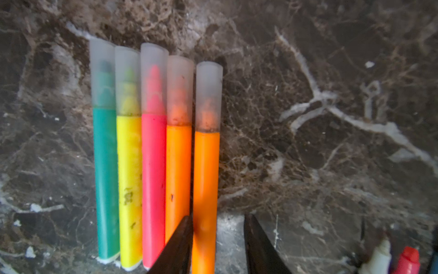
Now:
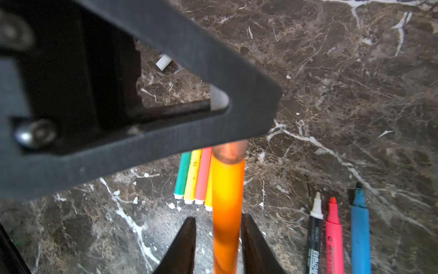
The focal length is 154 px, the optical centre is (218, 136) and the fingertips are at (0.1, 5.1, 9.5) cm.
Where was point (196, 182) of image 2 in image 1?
[140, 230]
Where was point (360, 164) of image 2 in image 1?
out of view
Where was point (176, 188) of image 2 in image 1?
[101, 242]
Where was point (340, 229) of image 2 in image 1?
out of view
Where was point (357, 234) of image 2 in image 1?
out of view
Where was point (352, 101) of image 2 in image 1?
out of view
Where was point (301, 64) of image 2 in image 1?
out of view
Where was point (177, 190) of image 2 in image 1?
[102, 246]
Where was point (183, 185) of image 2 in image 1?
[114, 237]
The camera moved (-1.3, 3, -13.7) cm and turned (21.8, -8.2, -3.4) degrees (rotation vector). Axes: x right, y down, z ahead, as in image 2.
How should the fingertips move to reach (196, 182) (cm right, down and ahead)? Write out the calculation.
Match in image 1: (140, 230)
Lens distortion: small
Without the rotation = (140, 230) rotated by (-21.8, 8.2, 3.4) degrees = (133, 320)
Shift in y = 320 - 182 = 138 px
Pixels from centre = 320 - 136 = 184 px
Depth = (focal length × move down - pixels from centre × move ahead) / shift = (154 × 3 - 184 × (-13.7)) / 138 = (462 - (-2520.8)) / 138 = 2982.8 / 138 = 21.6 cm
Right of the camera ≈ -3.0 cm
Down from the camera ≈ 6.0 cm
From the fingertips = (right, down, depth) - fingertips = (-3.0, 6.0, 21.6) - (0.1, 5.1, 9.5) = (-3.1, 0.9, 12.1) cm
If I closed now, would that point be between the fingertips? no
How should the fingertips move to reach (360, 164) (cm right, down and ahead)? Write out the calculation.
Match in image 1: out of view, so can't triangulate
Estimated depth ≈ 18.9 cm
Right of the camera ≈ 17.6 cm
Down from the camera ≈ 3.2 cm
From the fingertips = (right, down, depth) - fingertips = (17.6, 3.2, 18.9) - (0.1, 5.1, 9.5) = (17.5, -1.9, 9.4) cm
If I closed now, would that point be between the fingertips? no
